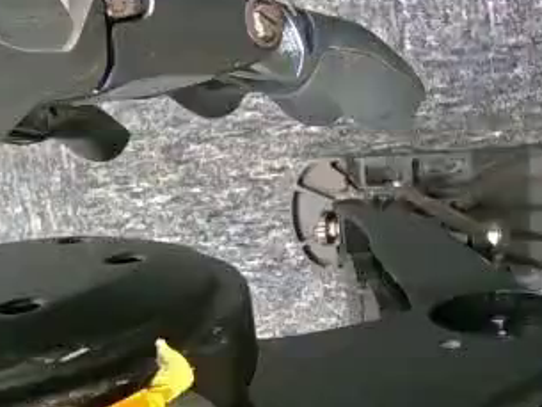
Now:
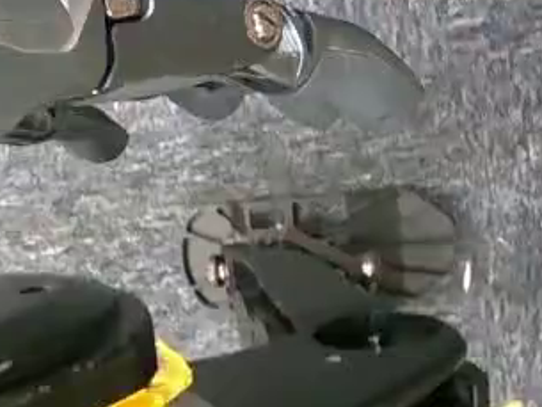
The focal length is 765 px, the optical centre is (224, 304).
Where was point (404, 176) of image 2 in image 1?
[538, 134]
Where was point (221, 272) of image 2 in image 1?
[331, 230]
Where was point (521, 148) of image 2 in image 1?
out of view
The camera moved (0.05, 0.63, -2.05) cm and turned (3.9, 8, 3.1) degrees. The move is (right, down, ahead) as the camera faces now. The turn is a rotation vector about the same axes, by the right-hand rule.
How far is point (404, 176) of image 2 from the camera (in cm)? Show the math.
Match in image 1: (538, 134)
Lens distortion: small
With the camera's turn undone = (538, 134) rotated by (-3.9, -8, -3.1) degrees = (409, 181)
Disparity in x = 409 - 404 = 5 px, too small to triangulate
Depth by eye ≈ 57.4 cm
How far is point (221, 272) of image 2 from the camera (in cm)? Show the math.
Match in image 1: (331, 230)
Lens distortion: small
With the camera's turn undone = (331, 230) rotated by (-3.9, -8, -3.1) degrees = (221, 280)
Disparity in y = 280 - 272 = 8 px, too small to triangulate
Depth by eye ≈ 60.8 cm
